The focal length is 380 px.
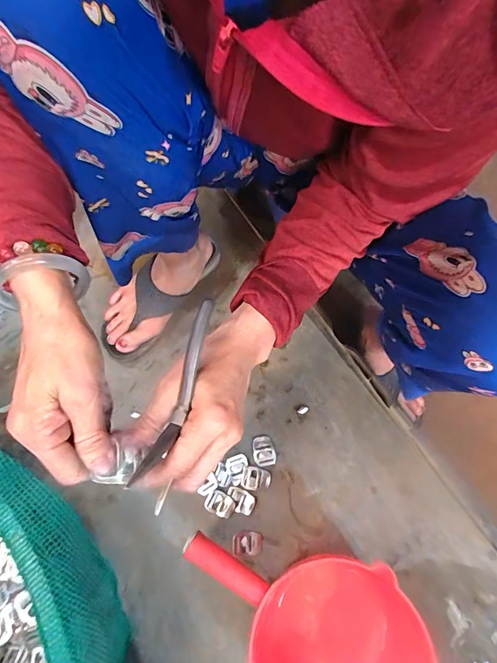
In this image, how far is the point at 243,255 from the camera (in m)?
0.637

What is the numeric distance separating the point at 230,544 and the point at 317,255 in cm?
38.8

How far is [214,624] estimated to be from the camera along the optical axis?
0.474m

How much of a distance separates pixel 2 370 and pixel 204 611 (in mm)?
439

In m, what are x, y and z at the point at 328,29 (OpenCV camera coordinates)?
(0.031, -0.117, 0.148)

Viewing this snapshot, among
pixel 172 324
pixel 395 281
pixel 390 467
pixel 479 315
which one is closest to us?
pixel 479 315

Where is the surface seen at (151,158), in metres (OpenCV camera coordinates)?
(-0.071, -0.126, 0.279)

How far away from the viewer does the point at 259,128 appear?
0.283 metres

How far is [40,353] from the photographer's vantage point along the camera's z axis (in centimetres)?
23.1

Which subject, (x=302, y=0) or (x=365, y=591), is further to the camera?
(x=365, y=591)

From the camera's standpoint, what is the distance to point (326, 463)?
53.4 centimetres

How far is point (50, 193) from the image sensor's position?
0.923 ft

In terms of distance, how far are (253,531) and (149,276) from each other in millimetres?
381

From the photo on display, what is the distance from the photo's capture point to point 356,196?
1.076 ft

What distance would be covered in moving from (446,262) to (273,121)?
0.172 m

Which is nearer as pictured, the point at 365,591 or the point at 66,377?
the point at 66,377

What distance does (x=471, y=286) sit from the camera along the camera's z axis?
0.947 feet

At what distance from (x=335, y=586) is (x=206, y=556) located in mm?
187

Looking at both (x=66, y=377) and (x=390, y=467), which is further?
(x=390, y=467)

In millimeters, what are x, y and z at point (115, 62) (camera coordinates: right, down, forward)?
(-74, -149, 212)

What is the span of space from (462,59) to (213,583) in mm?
551

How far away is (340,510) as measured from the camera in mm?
517

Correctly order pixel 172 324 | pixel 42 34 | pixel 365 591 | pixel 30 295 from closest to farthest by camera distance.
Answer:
pixel 42 34
pixel 30 295
pixel 365 591
pixel 172 324
